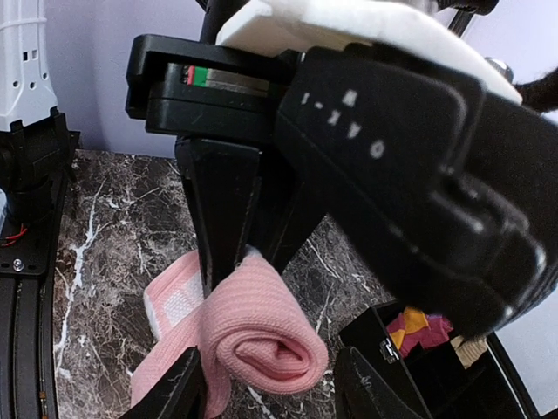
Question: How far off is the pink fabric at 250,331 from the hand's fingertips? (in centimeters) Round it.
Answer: 3 centimetres

